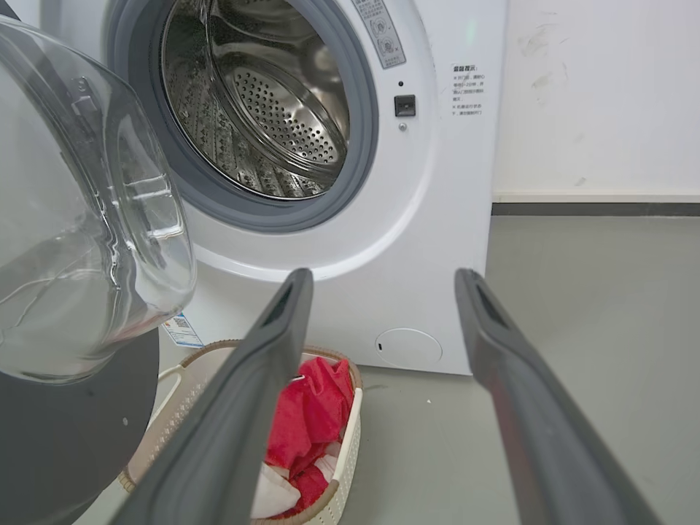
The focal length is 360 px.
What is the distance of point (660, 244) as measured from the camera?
846mm

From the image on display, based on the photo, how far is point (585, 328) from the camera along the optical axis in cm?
69.5

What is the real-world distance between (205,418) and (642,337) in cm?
84.4

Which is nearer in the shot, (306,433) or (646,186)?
(306,433)

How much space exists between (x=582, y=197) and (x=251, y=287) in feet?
3.008

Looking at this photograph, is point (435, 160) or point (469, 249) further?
point (469, 249)

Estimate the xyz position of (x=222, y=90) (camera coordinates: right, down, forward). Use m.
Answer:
(-0.285, -0.385, 0.811)

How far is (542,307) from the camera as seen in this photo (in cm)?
75.7

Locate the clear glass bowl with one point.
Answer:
(37, 218)

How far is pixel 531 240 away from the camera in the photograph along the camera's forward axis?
37.22 inches

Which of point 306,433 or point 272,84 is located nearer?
point 306,433

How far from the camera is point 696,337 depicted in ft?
2.063

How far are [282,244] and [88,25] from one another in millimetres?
347

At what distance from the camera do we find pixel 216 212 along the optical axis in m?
0.551

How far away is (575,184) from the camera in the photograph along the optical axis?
3.117 ft

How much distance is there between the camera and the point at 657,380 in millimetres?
582

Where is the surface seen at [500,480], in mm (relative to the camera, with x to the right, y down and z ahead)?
(217, 317, 502)

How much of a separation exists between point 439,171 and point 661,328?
62.8 centimetres
